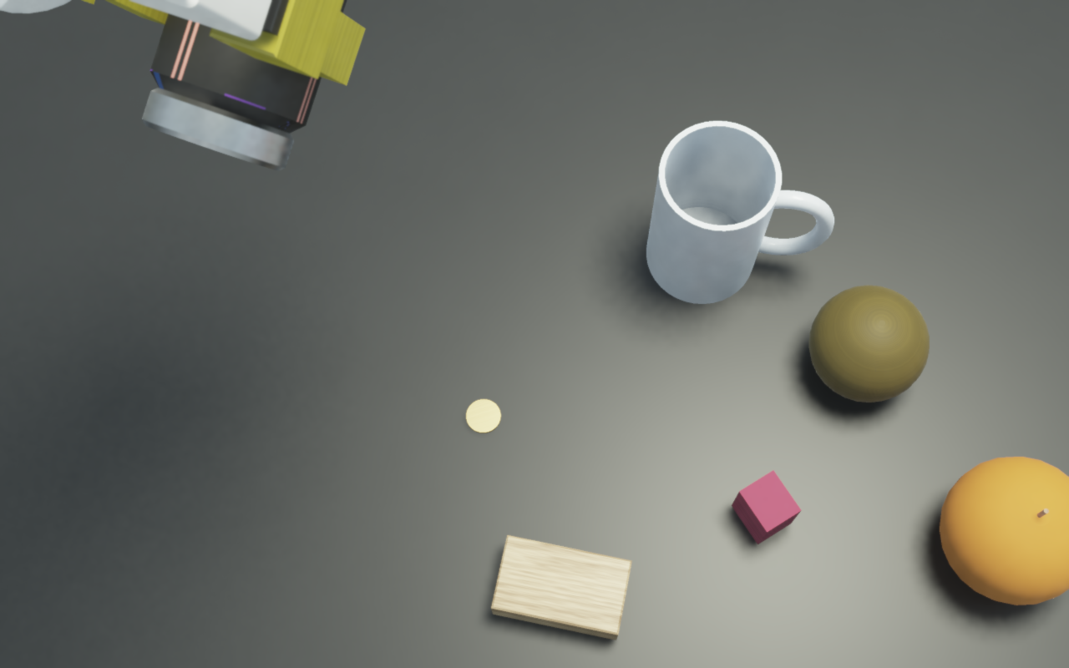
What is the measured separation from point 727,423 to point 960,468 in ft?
0.445

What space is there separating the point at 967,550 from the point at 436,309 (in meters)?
0.331

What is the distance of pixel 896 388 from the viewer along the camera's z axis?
737 millimetres

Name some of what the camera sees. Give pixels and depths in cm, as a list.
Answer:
- coin (483,416): 77.8 cm
- block (561,587): 72.1 cm

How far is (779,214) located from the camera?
82.2 centimetres

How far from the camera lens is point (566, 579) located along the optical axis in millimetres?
723

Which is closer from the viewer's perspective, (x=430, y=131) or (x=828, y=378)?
(x=828, y=378)

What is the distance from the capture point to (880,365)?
0.725 metres

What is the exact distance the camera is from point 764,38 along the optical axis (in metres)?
0.866

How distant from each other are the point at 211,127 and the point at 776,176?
0.339m

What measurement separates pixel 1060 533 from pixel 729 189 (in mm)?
266

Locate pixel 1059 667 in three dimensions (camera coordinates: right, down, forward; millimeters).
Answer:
(287, 182, 726)

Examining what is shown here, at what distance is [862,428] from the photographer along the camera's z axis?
2.539 feet

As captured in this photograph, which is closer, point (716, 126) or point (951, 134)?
point (716, 126)

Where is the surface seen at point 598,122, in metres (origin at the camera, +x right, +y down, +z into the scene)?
(0.041, -0.135, 0.846)

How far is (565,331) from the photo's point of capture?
2.616ft

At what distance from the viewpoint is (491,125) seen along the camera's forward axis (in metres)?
0.847
